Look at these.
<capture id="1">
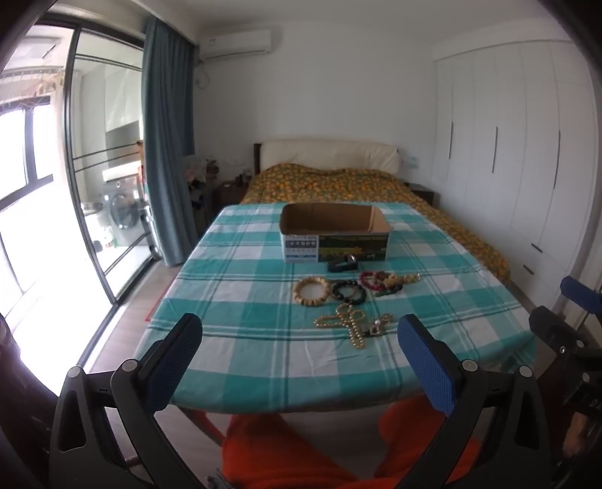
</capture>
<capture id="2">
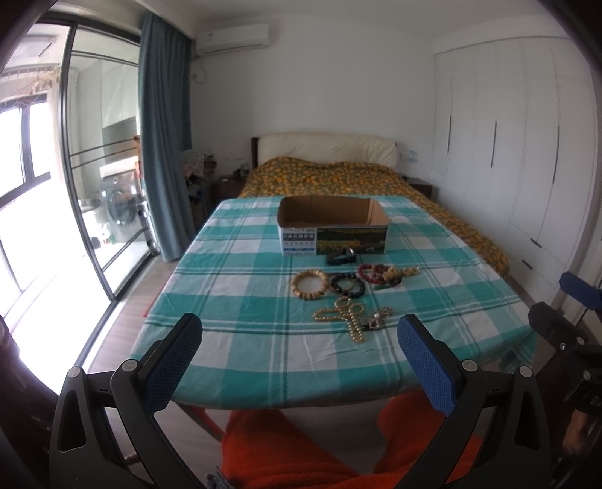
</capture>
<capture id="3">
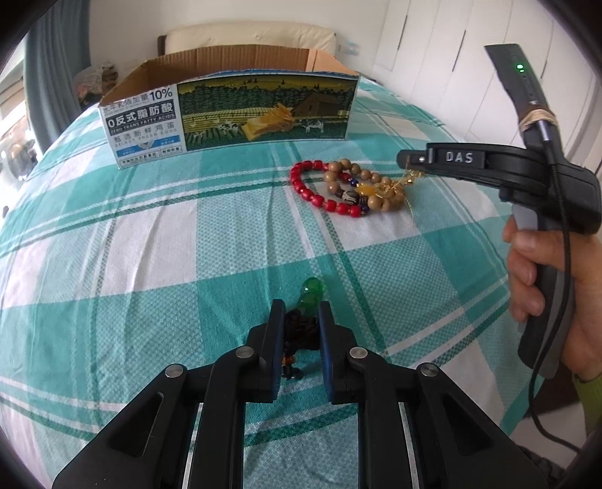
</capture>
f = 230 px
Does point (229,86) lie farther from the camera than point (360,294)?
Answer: Yes
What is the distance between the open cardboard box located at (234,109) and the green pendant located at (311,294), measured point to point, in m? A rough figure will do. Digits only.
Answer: 0.2
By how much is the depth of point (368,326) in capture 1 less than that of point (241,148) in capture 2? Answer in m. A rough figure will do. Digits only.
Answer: 2.2
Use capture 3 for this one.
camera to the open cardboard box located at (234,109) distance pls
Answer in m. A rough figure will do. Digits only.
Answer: 0.2
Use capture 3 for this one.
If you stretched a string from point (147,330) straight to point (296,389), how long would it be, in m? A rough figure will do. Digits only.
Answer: 0.1
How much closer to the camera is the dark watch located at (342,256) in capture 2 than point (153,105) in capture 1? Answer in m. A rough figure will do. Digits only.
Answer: 0.8
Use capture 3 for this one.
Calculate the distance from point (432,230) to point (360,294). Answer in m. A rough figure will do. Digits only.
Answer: 0.1
